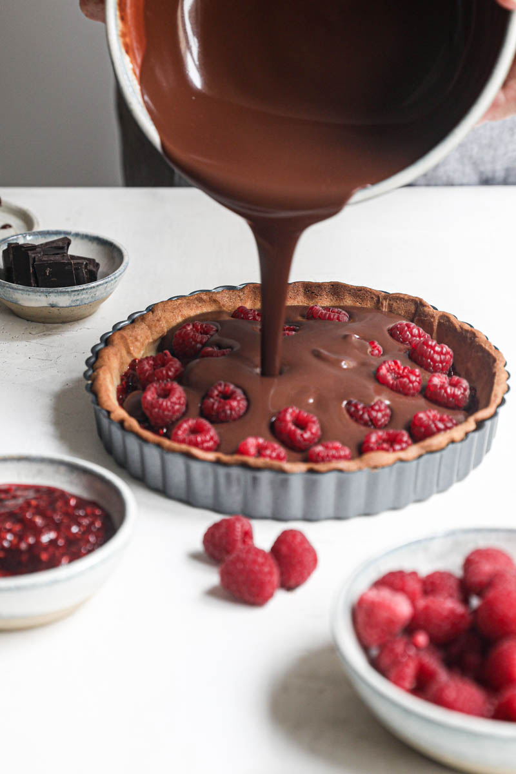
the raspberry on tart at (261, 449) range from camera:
59.9 cm
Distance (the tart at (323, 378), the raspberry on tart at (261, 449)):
6.6 cm
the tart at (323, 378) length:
21.8 cm
